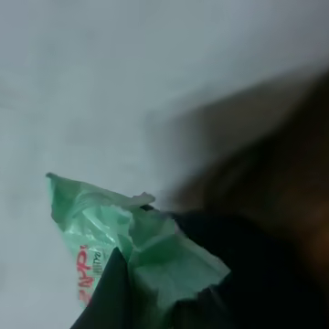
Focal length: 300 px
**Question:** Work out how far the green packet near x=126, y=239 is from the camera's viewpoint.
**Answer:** Around 3.4 in.

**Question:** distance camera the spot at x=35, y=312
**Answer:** Close to 11.3 in.

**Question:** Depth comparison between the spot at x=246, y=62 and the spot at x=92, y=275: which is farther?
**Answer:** My answer is the spot at x=246, y=62.

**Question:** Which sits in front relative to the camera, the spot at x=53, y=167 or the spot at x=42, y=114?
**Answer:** That's the spot at x=42, y=114.

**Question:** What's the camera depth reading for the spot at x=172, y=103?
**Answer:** It's about 6.3 in away.

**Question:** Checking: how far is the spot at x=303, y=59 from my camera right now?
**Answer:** 6.4 in.

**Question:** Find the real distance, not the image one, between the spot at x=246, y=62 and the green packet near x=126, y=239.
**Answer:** Somewhere around 4.5 in.

